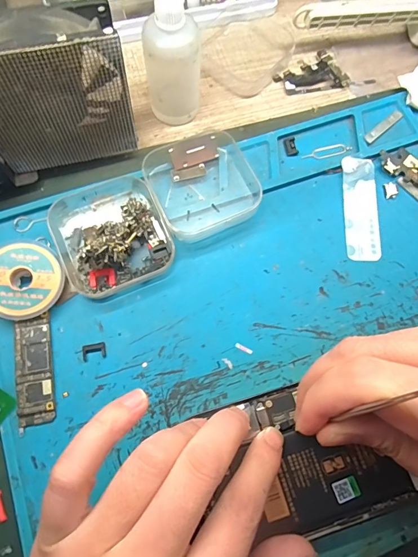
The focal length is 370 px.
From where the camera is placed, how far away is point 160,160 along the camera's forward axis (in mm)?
246

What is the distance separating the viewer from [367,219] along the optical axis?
24.1 cm

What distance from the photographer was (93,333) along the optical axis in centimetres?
21.4

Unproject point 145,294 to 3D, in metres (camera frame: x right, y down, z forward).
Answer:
(-0.038, 0.010, 0.223)

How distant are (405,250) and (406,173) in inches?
2.17

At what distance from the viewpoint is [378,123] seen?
0.26m

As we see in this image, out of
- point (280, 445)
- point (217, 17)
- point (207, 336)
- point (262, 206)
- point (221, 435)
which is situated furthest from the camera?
point (217, 17)

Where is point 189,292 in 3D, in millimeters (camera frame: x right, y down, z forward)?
(-12, 9, 223)

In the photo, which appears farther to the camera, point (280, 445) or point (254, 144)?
point (254, 144)

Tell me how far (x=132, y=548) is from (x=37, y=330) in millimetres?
123

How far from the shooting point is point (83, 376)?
8.13 inches

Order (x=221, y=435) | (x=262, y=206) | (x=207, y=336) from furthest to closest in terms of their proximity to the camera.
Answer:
(x=262, y=206) > (x=207, y=336) > (x=221, y=435)

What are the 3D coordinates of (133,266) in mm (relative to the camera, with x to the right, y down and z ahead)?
(-45, -7, 224)

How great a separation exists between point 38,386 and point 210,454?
106 mm

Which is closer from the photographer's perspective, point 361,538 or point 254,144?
point 361,538

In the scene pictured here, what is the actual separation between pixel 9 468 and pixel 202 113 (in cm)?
25.0

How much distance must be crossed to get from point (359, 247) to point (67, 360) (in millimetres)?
188

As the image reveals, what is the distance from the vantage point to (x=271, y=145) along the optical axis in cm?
25.4

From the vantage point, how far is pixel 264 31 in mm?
297

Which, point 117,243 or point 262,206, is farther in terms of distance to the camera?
point 262,206

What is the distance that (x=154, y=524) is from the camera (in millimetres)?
135

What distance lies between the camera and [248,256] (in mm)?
234

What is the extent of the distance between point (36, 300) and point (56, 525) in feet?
0.37
